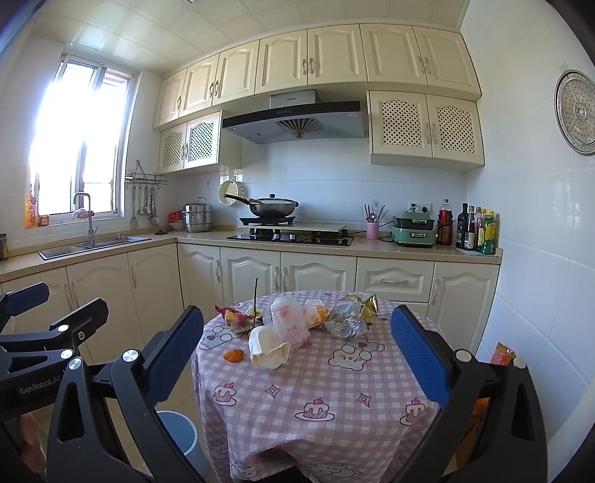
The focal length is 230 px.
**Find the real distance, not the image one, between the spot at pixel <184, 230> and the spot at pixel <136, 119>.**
Around 118.4 cm.

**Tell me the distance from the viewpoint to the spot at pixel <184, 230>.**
Around 188.2 cm.

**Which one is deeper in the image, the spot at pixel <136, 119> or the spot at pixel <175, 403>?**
The spot at pixel <136, 119>.

